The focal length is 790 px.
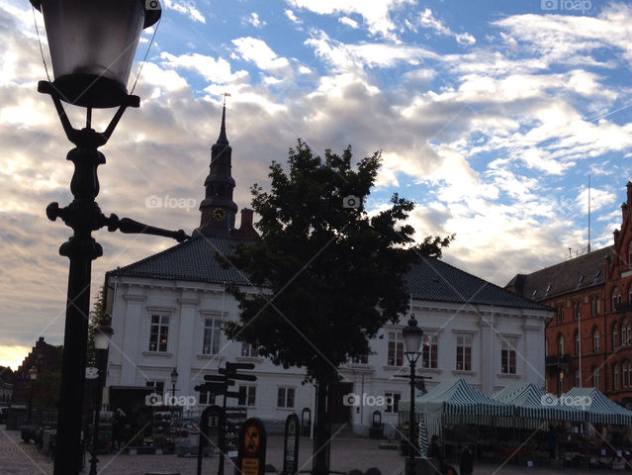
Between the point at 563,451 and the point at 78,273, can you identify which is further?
the point at 563,451

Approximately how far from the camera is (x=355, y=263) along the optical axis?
20.9 meters

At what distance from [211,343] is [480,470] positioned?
25.1m

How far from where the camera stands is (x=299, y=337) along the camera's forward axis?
2015cm

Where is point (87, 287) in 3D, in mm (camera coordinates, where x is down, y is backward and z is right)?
(260, -4114, -1178)

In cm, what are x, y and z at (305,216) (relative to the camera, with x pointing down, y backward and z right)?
(-55, -2053, -28)

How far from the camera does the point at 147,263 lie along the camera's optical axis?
51.7m

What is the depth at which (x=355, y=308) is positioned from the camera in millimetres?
20440

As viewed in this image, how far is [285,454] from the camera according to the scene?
1749 centimetres

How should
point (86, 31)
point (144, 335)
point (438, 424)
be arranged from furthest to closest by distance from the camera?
point (144, 335) → point (438, 424) → point (86, 31)

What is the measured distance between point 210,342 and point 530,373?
22.9 metres

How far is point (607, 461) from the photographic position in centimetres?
3396

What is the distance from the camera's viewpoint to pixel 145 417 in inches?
1514

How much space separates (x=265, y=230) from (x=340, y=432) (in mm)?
31234

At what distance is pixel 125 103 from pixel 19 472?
787 inches

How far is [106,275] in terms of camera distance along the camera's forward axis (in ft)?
169

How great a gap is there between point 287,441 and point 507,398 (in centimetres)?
1725

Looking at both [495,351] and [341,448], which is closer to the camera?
[341,448]

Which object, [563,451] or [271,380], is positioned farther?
[271,380]

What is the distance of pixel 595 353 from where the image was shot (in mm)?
74841

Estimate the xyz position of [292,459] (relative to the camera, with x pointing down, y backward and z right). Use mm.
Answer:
(5152, -18129, -549)

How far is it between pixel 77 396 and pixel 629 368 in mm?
72109

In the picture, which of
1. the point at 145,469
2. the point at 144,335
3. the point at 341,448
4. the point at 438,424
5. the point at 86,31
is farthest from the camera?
the point at 144,335
